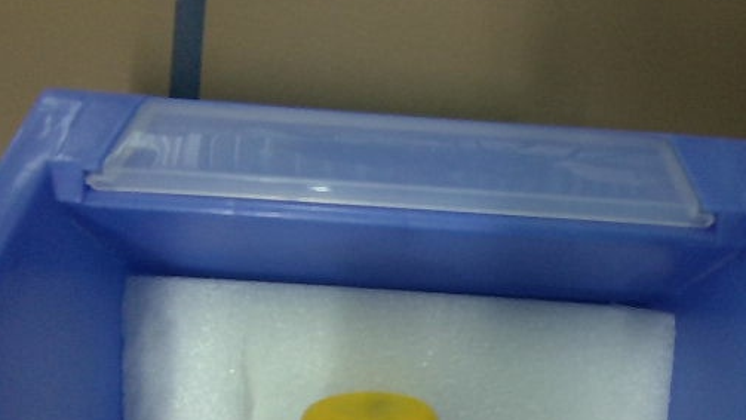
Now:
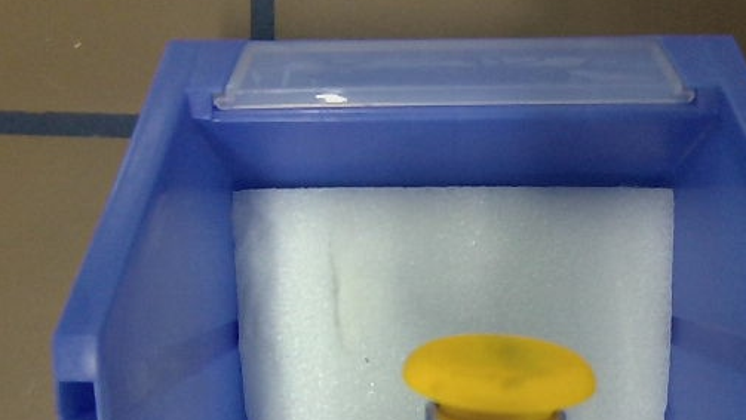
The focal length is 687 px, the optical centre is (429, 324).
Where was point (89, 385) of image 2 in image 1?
out of view
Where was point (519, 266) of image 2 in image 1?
[480, 396]
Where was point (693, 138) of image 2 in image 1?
[706, 266]
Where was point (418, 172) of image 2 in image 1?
[361, 274]
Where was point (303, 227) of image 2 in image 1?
[210, 330]
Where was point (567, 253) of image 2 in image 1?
[540, 383]
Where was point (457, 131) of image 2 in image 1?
[409, 237]
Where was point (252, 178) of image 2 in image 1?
[150, 264]
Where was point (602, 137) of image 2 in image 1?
[593, 256]
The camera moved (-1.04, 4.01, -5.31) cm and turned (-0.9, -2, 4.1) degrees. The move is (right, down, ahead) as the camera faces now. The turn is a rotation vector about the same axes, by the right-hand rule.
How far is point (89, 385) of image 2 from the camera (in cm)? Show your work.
Same point in image 1: out of view, so can't triangulate
Depth by eye ≈ 16.5 cm
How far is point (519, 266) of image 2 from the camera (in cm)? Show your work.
Same point in image 1: (480, 396)
Lens distortion: small
Without the rotation = (480, 396) rotated by (0.9, 2, -4.1) degrees = (509, 381)
Parallax in y = 381 - 266 = 115 px
Pixels from centre = 381 - 324 = 57 px
Depth = (focal length * move down - pixels from centre * move ahead) / parallax = (687 * 4.01 - 57 * (-5.31)) / 115 = (2754.87 - (-302.67)) / 115 = 3057.54 / 115 = 26.6 cm
